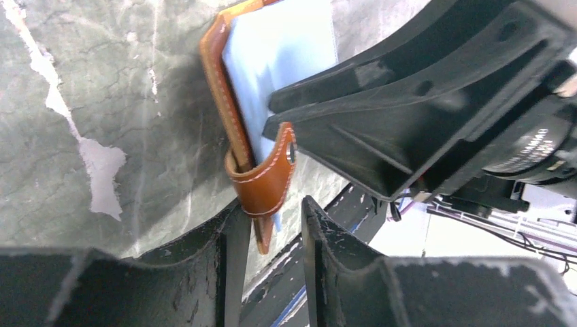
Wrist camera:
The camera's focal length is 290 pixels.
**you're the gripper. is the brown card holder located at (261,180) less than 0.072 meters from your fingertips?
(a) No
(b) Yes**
(b) Yes

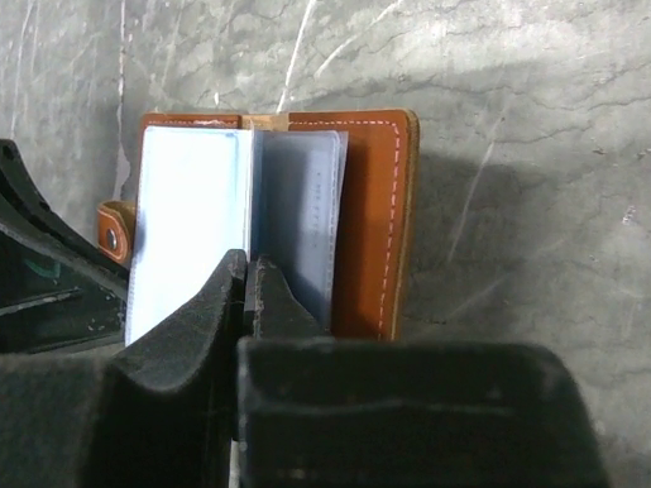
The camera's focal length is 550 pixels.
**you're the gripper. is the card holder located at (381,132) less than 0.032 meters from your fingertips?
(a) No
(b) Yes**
(a) No

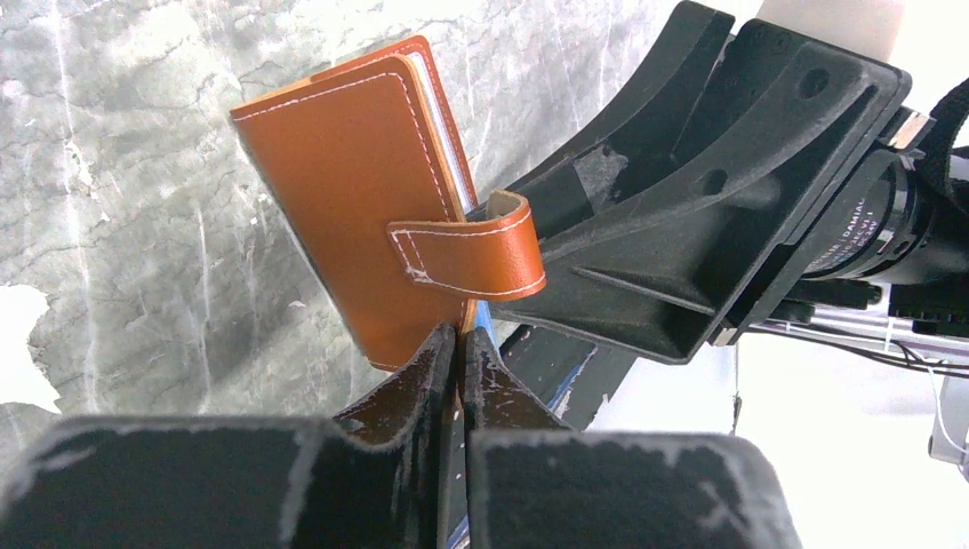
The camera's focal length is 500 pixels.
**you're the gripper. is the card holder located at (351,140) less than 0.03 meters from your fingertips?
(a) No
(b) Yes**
(a) No

